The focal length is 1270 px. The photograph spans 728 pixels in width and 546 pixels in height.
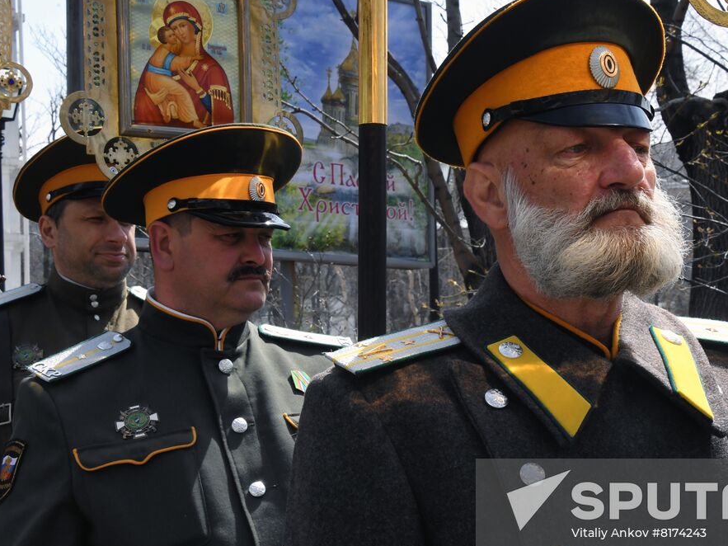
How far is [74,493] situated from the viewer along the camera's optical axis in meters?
3.25

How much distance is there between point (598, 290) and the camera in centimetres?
216

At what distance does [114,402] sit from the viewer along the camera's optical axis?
3412mm

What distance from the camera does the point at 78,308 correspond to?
446 centimetres

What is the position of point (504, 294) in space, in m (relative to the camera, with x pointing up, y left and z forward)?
(-0.04, -0.26, 2.32)

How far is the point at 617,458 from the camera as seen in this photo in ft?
6.90

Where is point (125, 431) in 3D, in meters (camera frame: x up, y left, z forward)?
(-0.41, 0.62, 3.36)

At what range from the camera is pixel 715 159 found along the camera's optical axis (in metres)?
7.69

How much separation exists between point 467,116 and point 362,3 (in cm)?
88

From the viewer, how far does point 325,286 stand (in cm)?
2826

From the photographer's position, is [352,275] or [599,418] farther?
[352,275]

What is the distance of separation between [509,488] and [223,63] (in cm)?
229

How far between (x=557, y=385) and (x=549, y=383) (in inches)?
0.6

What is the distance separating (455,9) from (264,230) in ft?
13.8

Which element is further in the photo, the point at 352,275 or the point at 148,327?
the point at 352,275

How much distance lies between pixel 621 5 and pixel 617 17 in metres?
0.02

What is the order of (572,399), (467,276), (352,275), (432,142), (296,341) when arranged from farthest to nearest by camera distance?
1. (352,275)
2. (467,276)
3. (296,341)
4. (432,142)
5. (572,399)

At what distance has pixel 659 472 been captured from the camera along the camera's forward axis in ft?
6.93

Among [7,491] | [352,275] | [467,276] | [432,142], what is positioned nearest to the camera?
[432,142]

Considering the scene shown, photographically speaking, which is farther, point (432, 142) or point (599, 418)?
point (432, 142)

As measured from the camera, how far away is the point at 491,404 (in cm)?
212

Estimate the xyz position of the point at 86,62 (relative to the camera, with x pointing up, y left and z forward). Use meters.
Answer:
(0.63, 0.83, 3.85)

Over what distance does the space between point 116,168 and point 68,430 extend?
93cm
